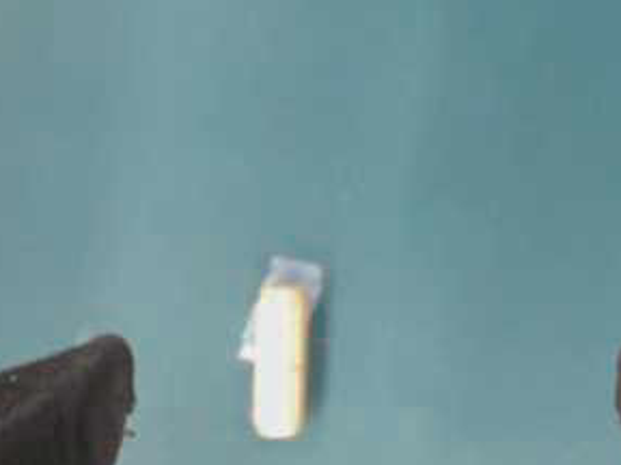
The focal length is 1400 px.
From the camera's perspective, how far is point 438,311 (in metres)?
0.238

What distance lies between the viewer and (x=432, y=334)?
23.9cm

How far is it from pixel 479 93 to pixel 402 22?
0.69 inches

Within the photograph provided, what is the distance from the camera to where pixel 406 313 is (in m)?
0.238

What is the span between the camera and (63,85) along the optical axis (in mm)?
233

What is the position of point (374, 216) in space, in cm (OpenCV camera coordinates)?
(1.1, -0.3, 23.6)

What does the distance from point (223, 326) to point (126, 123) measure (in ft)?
0.122

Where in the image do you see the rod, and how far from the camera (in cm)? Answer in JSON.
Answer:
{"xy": [279, 358], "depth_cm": 23.4}

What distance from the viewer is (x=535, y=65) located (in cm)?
23.5

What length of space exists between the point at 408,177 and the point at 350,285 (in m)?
0.021

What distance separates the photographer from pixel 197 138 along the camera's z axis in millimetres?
234

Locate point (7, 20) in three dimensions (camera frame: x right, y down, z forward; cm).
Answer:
(-4.9, -3.4, 23.1)

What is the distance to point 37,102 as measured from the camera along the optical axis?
233 mm

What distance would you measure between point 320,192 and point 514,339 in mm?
42

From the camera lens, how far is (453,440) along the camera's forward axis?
0.241m
